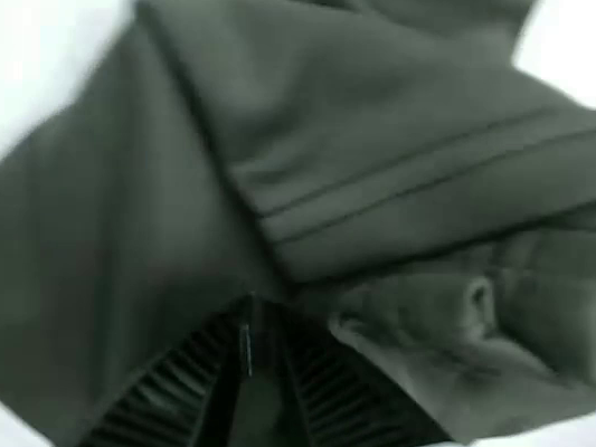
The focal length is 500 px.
Say the depth of pixel x=51, y=316. Use cm. approx. 14.1 cm
How far away from the viewer does pixel x=63, y=16 sit (cm)? approx. 12.4 cm
Pixel x=334, y=436: less than 3.4 cm from camera? Answer yes or no. no
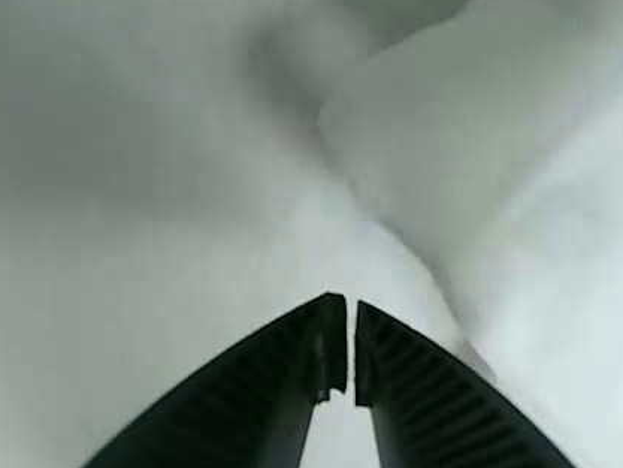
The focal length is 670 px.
Say the depth of pixel x=289, y=108. Use cm. approx. 12.9 cm
How far away from the viewer does pixel x=593, y=313 sit (cm)? approx. 14.3 cm
Pixel x=362, y=45: less than 5 cm from camera? Answer yes or no. no
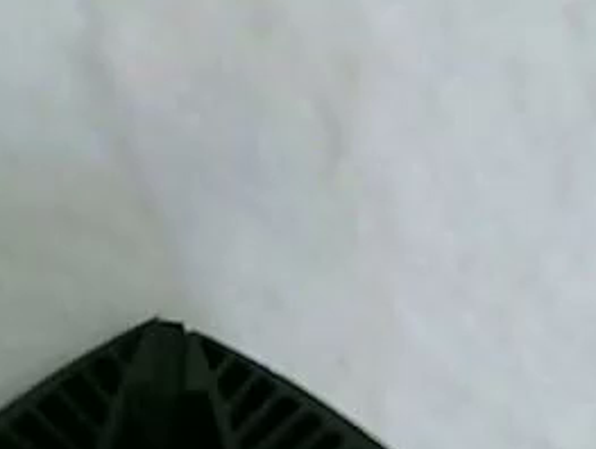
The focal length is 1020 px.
Say the depth of pixel x=139, y=91. Use cm. approx. 12.1 cm
How far away from the viewer does pixel x=424, y=407 sit (cm)? approx. 12.8 cm
Pixel x=220, y=132: less than 30 cm from camera? Answer yes or no. yes
